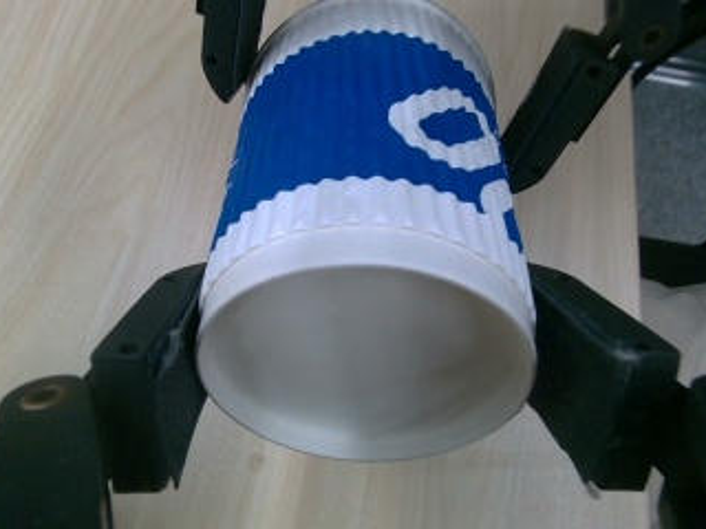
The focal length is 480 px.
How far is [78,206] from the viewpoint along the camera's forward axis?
0.685ft

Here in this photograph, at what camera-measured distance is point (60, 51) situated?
24.0 cm

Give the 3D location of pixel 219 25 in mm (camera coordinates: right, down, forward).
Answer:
(-33, -59, 116)

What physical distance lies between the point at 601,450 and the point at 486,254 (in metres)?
0.034

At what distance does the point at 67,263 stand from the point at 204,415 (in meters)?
0.090

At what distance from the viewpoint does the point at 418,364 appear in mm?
78

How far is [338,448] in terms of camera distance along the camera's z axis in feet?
0.304

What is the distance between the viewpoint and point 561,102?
11.8 cm

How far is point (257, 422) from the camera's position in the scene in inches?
3.46

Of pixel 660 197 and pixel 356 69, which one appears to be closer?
pixel 356 69

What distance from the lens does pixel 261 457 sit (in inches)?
7.08

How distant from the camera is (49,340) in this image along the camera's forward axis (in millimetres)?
185

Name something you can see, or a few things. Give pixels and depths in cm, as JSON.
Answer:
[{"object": "cup", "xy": [365, 166], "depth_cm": 7.2}]

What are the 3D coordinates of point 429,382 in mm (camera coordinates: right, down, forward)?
(13, 20, 82)

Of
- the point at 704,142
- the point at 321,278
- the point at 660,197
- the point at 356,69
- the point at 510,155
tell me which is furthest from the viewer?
the point at 704,142

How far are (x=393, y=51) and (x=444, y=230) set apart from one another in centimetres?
4.0

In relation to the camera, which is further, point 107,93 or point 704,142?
point 704,142

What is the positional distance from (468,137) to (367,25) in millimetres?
32
